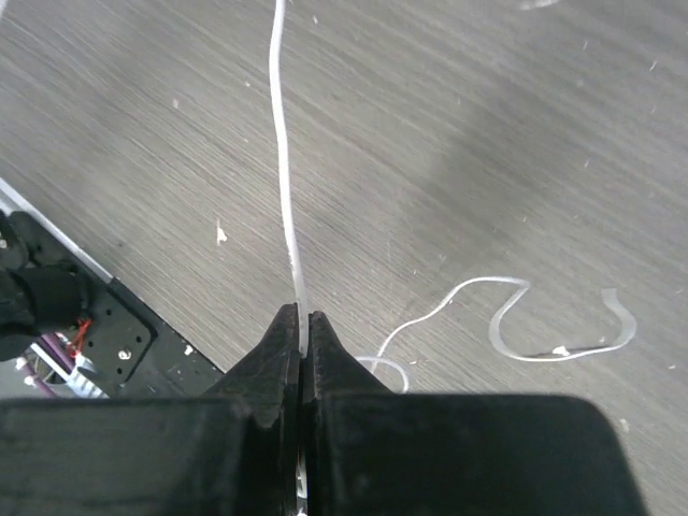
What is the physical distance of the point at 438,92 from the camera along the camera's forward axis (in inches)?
13.67

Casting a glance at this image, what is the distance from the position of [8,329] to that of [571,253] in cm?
41.6

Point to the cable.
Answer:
(284,161)

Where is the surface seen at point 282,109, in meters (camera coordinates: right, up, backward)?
(-0.050, 0.119, -0.372)

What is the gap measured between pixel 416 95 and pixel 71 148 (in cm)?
32.6

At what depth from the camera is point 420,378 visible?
0.368 meters

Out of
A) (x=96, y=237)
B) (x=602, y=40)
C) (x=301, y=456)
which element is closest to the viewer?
(x=301, y=456)

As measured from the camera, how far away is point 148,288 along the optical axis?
0.422 meters

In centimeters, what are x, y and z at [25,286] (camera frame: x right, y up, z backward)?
(-26.7, -2.4, -36.9)

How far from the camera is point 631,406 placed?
334 millimetres

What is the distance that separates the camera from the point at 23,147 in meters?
0.444

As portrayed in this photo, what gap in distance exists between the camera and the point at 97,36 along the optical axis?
1.352 ft

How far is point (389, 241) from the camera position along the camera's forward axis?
36.5 cm

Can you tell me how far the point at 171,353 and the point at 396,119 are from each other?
284 mm

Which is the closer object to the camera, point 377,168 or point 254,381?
point 254,381

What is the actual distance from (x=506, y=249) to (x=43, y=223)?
43.2 cm

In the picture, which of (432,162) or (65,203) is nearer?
(432,162)

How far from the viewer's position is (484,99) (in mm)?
340
